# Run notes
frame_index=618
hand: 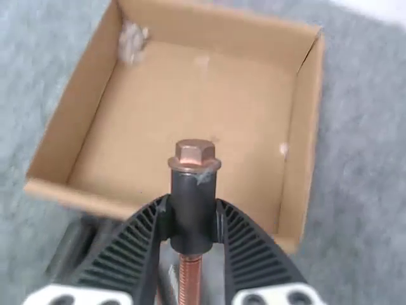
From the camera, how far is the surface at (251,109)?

0.229 m

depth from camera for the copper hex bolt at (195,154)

0.109 m

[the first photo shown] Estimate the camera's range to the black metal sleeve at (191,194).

0.108 m

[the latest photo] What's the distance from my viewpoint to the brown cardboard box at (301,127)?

0.200 m

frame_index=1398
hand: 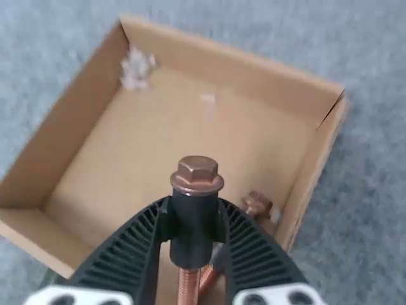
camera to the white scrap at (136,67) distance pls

0.219 m

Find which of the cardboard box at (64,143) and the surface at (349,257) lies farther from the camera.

The cardboard box at (64,143)

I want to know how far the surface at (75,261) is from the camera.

0.155 m

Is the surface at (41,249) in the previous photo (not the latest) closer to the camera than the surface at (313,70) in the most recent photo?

Yes

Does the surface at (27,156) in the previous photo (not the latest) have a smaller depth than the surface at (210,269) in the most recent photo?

No

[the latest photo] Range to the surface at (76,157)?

0.212 m

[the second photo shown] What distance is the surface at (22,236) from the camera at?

0.154 m

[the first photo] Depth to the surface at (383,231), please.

0.201 m

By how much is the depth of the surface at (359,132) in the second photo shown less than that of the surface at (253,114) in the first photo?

0.031 m

